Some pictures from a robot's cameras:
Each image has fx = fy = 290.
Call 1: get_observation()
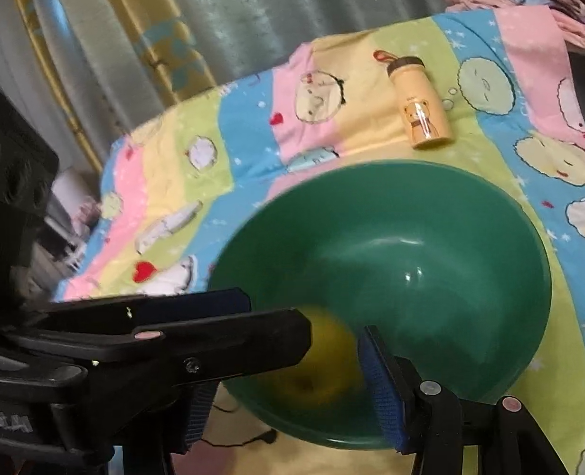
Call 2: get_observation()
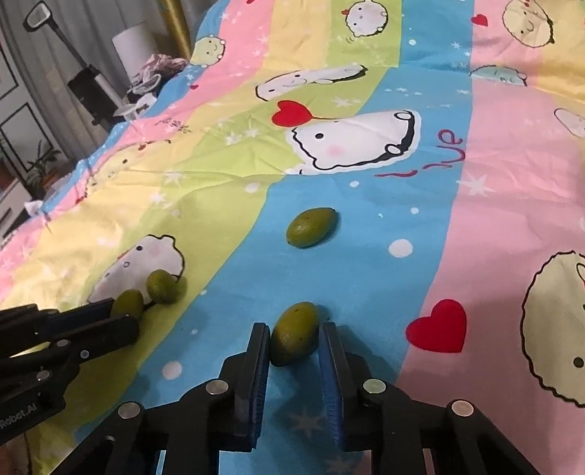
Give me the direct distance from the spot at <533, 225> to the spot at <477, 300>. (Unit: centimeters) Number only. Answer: 6.5
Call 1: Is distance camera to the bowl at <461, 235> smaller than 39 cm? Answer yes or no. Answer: Yes.
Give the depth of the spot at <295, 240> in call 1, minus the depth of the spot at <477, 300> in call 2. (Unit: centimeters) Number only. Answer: 14.0
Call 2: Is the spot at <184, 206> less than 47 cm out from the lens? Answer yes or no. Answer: Yes.
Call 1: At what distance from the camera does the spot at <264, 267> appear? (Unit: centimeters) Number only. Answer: 24.1
